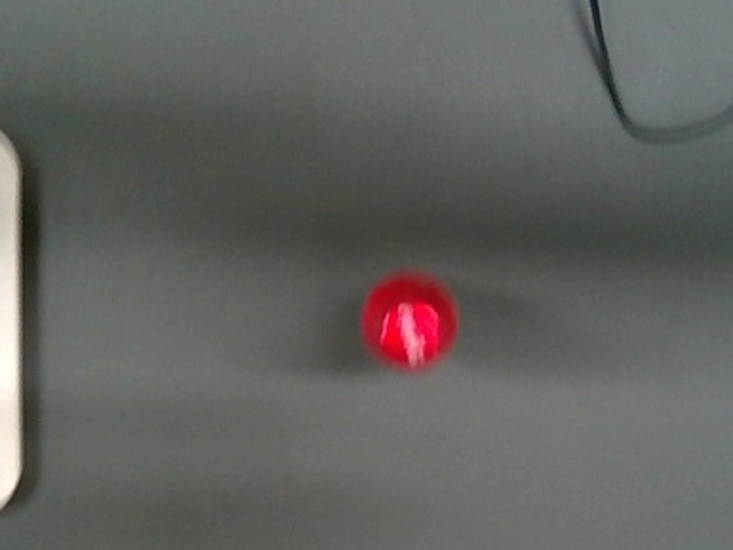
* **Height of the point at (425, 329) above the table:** 9.2 centimetres
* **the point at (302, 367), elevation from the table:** 0.0 centimetres
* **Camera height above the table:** 49.7 centimetres
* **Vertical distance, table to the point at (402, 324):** 9.3 centimetres
